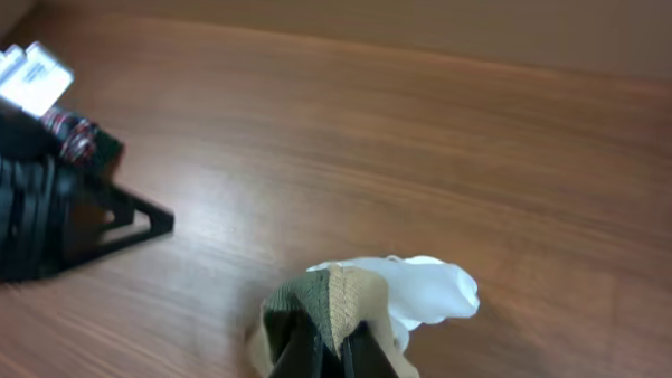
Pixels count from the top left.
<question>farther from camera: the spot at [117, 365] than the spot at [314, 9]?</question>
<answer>No</answer>
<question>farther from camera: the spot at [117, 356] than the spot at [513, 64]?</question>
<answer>No</answer>
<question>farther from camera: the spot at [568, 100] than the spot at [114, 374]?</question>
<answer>Yes</answer>
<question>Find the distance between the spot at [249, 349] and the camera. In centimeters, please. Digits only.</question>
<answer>39.2</answer>
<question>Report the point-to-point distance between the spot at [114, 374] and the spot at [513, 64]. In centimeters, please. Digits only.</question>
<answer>65.6</answer>
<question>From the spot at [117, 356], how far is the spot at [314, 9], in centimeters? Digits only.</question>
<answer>53.9</answer>
